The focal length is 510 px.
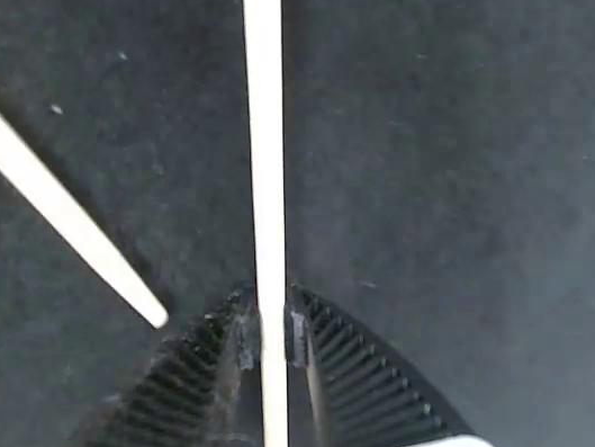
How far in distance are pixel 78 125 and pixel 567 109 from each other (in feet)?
0.440

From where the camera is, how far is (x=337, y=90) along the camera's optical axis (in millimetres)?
125

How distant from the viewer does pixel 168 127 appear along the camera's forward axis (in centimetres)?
11.7

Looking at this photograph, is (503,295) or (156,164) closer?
(156,164)

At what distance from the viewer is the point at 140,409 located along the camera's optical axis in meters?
0.091

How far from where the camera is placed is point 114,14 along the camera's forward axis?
0.106m

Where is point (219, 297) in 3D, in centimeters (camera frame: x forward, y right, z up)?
(13.9, -2.1, -2.0)

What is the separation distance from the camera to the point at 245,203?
0.431 ft

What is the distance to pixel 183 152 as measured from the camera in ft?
0.395

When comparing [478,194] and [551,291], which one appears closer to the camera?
[478,194]

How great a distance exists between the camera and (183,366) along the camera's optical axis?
102 millimetres

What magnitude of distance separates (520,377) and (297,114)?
0.138 metres

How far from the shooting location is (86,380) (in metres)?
0.136

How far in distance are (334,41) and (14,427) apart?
0.127m

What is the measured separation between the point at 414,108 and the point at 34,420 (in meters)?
0.129

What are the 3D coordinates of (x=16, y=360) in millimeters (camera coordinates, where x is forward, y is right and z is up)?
(128, -70, -34)

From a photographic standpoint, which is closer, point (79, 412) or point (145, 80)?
point (145, 80)
